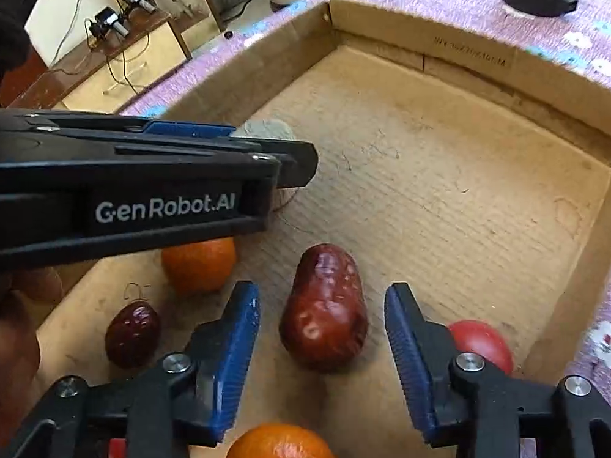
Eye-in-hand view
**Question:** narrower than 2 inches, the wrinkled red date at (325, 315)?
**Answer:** Yes.

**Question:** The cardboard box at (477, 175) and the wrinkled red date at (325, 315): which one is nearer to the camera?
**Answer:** The wrinkled red date, it seems.

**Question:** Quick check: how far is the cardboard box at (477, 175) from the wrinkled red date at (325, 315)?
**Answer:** Around 100 millimeters, point to point.

